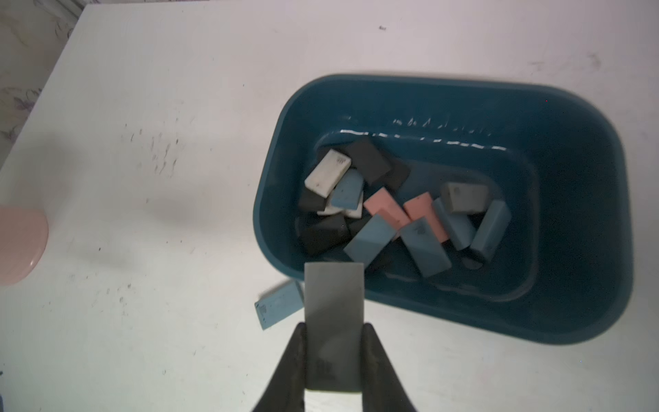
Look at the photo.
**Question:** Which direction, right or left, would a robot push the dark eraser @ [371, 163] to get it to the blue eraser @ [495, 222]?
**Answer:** Right.

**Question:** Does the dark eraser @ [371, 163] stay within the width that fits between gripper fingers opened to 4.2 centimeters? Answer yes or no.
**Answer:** Yes.

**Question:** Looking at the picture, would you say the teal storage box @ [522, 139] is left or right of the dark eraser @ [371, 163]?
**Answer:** Right.

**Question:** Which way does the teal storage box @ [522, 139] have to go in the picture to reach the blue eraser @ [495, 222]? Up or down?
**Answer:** Down.

